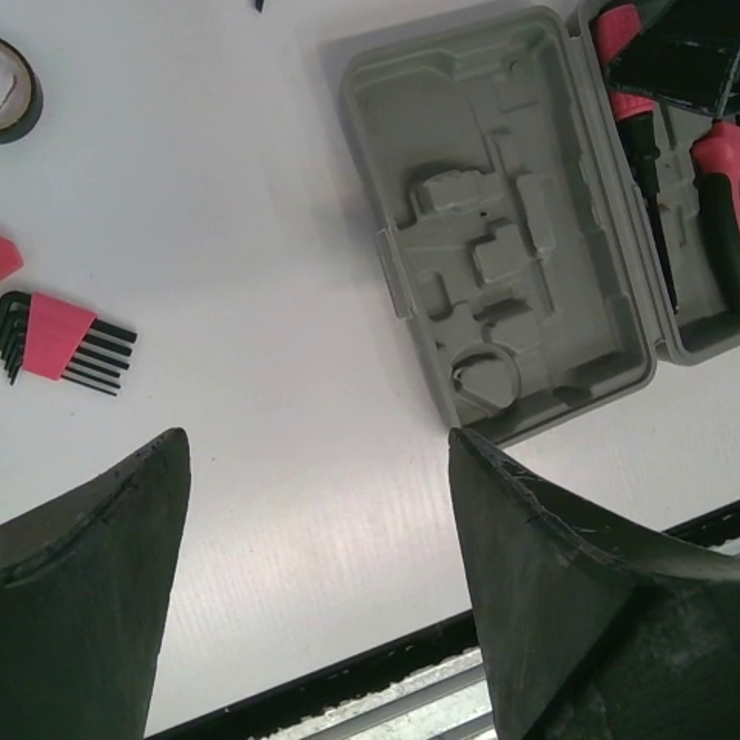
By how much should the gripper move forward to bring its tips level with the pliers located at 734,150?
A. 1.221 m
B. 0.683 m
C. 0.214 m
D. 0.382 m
C
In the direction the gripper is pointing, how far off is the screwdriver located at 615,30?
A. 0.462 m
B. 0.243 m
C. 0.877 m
B
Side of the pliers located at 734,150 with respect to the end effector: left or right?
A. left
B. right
B
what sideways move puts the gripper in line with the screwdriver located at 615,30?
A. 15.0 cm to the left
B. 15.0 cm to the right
B
